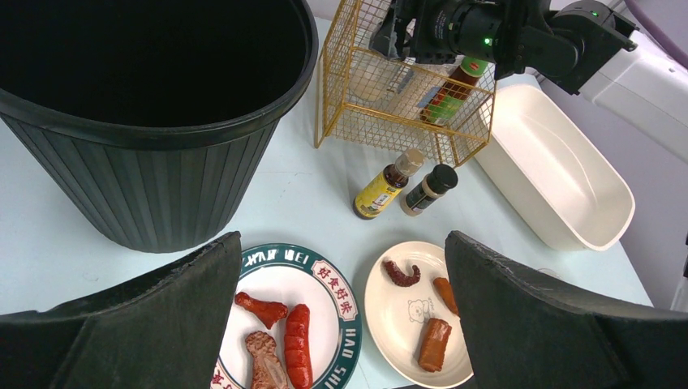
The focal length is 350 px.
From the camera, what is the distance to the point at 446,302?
515mm

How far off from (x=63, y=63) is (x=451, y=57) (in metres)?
0.424

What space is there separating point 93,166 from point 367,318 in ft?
1.115

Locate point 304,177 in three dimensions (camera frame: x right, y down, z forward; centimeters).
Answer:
(-6.4, -2.6, 53.5)

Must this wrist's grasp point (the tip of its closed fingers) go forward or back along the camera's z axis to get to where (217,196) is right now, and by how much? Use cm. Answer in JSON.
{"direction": "forward", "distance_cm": 16.4}

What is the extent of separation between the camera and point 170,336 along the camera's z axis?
0.289 ft

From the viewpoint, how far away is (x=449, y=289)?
1.698 feet

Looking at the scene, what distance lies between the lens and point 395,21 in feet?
1.400

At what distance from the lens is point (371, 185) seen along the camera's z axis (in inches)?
19.36

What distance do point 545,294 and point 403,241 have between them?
0.475 meters

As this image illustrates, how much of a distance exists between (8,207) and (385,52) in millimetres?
471

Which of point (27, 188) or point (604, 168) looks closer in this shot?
point (27, 188)

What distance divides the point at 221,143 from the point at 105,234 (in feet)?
0.853

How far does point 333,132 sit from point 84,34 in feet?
1.170

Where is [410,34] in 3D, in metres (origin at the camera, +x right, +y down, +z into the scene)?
(0.081, -0.203, 0.439)

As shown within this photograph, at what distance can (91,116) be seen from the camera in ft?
1.241

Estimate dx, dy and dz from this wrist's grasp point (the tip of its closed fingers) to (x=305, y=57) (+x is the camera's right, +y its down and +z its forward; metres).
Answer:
(-0.030, -0.127, 0.122)

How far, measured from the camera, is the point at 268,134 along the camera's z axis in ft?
0.936

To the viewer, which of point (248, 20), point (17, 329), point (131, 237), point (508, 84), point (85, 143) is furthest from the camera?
point (508, 84)

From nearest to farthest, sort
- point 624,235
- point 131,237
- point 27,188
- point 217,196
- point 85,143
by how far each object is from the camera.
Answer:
1. point 85,143
2. point 217,196
3. point 131,237
4. point 27,188
5. point 624,235

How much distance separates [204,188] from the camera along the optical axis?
0.283 m

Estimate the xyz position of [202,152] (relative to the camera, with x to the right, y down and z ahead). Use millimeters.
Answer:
(-95, -28, 229)

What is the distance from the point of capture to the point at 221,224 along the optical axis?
41.2cm

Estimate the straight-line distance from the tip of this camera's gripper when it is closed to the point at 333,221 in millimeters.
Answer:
370

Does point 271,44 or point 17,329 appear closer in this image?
point 17,329

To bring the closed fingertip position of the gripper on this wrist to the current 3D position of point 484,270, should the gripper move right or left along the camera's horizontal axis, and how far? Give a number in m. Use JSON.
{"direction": "right", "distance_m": 0.044}

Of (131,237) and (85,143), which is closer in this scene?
(85,143)
